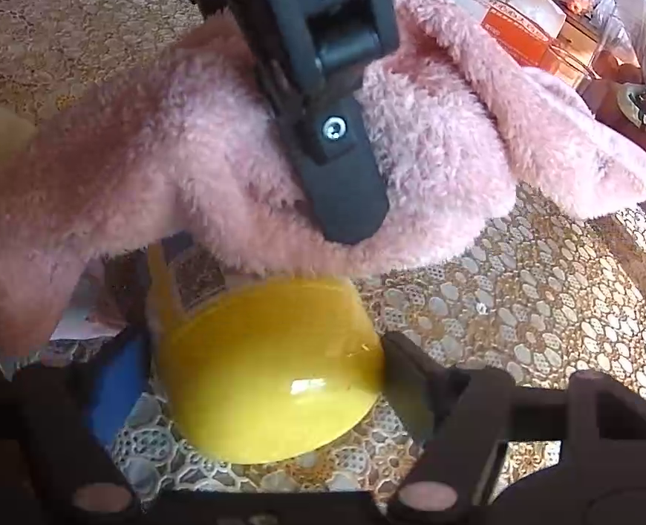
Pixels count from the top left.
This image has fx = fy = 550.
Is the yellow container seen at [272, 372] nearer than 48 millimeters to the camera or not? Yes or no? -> No.
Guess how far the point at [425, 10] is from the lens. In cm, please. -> The depth is 12.9 centimeters.
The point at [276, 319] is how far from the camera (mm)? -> Around 114 millimeters.
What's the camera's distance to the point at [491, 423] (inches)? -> It's roughly 3.2 inches from the lens.
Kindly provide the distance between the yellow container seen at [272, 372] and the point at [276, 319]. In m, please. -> Roughly 0.011 meters in a straight line.
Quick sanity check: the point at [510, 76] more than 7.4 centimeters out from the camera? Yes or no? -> Yes.
